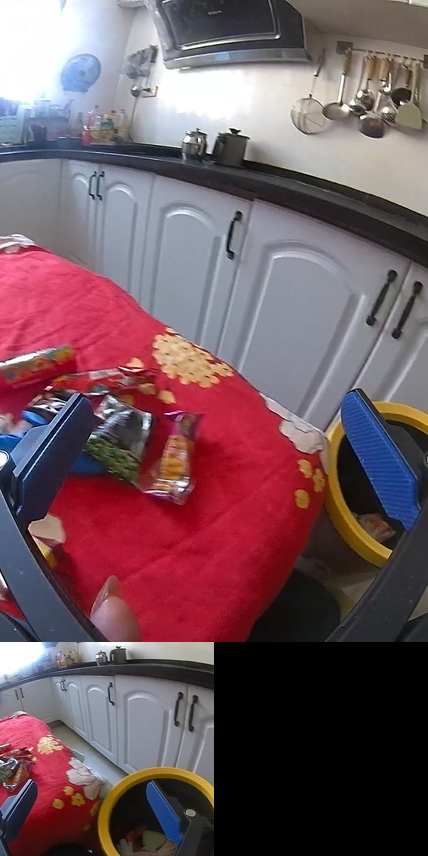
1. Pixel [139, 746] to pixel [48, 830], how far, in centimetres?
around 61.0 cm
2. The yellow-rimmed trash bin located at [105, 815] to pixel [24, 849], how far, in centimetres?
around 16.4 cm
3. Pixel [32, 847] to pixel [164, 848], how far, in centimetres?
around 33.2 cm
